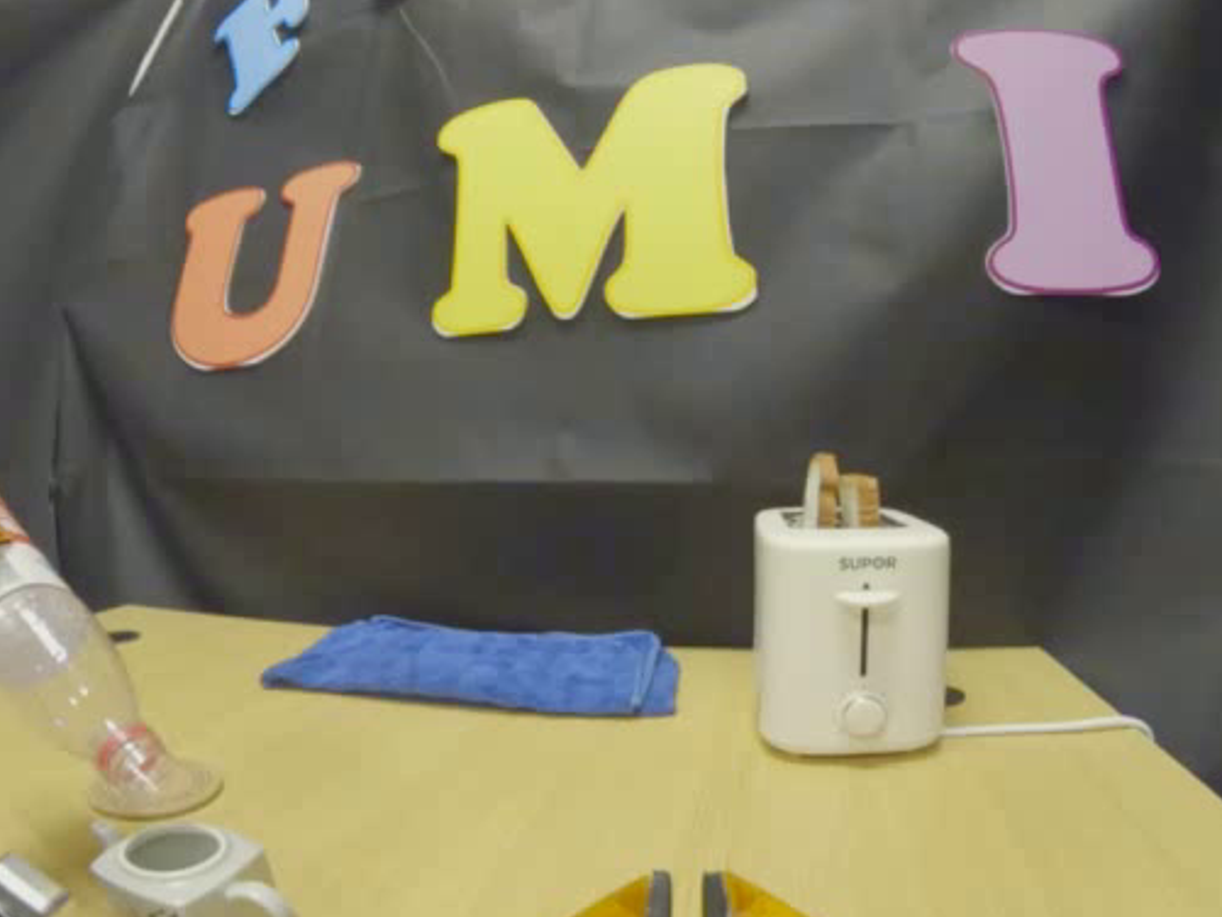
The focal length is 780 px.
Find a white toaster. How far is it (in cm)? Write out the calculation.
Position in the image: (850, 581)
Opposite edges: (754, 631), (945, 631)
Apparent span = 945 − 754 = 191 px
Physical span ≈ 12.3 cm
Depth = focal length × physical span ÷ apparent span = 780 × 12.3 ÷ 191 = 50.2 cm
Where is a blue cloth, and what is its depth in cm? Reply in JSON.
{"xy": [535, 671], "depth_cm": 64.0}
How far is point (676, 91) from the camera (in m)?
0.67
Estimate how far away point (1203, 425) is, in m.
0.57
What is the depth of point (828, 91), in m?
0.62
